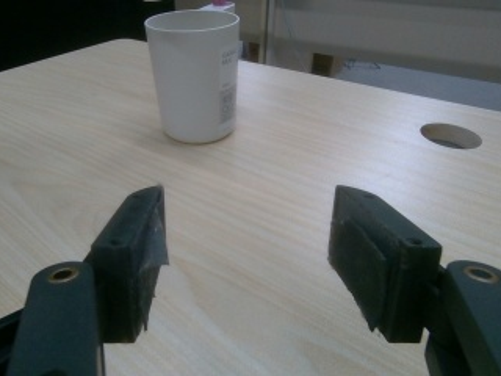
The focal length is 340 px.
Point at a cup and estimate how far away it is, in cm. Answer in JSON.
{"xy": [191, 35], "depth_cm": 24.3}
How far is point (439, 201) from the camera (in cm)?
23.5
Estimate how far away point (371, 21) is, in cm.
138.5
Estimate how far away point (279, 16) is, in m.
1.594
